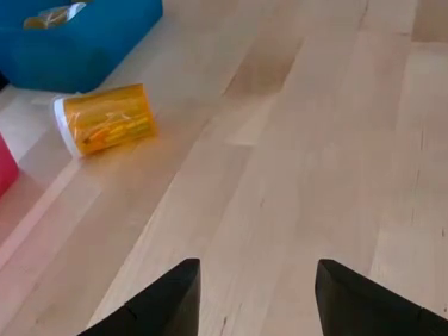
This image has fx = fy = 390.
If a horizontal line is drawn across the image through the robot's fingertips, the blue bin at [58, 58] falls above it.
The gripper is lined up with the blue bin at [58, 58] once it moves 15.8 centimeters left and 7.2 centimeters up.
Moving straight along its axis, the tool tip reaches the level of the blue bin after 27.4 centimeters.
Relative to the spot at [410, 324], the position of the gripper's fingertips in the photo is higher.
